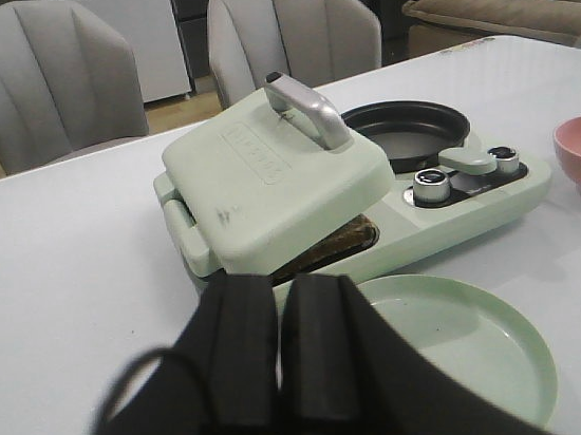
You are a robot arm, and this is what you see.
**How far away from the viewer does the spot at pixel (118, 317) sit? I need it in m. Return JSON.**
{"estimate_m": 0.505}

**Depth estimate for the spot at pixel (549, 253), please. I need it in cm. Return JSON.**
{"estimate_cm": 50.0}

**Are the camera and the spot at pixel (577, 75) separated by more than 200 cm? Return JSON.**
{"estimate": false}

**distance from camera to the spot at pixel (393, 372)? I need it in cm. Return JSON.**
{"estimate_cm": 7.9}

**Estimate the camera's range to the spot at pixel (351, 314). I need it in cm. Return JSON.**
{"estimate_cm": 9.9}

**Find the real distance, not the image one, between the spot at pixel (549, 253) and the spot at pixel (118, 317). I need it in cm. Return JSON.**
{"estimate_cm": 41.5}

